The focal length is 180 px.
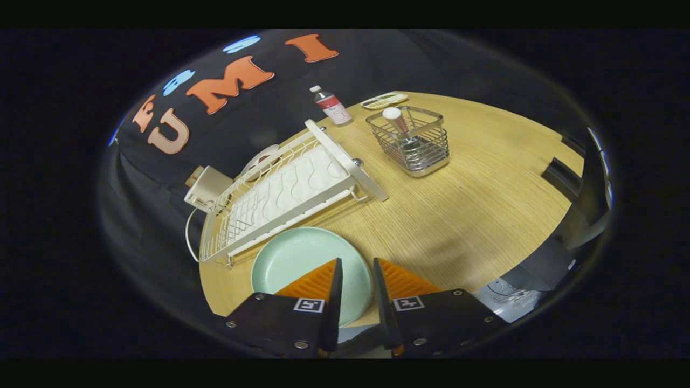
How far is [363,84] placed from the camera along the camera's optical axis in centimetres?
63.5

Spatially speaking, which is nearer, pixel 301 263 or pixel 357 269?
pixel 357 269

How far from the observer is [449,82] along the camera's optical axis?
2.136 feet

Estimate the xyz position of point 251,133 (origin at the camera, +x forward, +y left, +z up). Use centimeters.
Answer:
(65.9, 44.1, 34.9)

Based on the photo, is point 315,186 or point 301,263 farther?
point 315,186

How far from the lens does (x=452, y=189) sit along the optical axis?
0.207 metres

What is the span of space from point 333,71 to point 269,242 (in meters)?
0.764

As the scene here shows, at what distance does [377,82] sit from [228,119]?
69.6 centimetres

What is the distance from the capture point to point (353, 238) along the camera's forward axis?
9.13 inches

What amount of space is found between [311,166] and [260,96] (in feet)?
1.696

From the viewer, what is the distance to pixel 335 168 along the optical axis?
0.357 m

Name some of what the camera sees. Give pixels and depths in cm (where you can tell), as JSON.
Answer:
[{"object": "wire basket", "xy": [412, 143]}, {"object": "table", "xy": [474, 215], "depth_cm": 17.2}, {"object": "spoon", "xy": [398, 123]}, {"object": "dish rack", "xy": [285, 194], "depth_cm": 36.7}, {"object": "small bottle", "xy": [330, 105], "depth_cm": 45.3}, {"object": "plate", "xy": [296, 258], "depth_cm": 24.3}]

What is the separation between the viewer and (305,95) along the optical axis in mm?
612

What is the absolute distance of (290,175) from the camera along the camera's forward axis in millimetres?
401

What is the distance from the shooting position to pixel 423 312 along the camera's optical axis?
0.061 metres

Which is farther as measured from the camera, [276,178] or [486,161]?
[276,178]

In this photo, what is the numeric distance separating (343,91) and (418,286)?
32.61 inches

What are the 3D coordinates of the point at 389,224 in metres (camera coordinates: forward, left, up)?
(0.221, -0.052, -0.034)
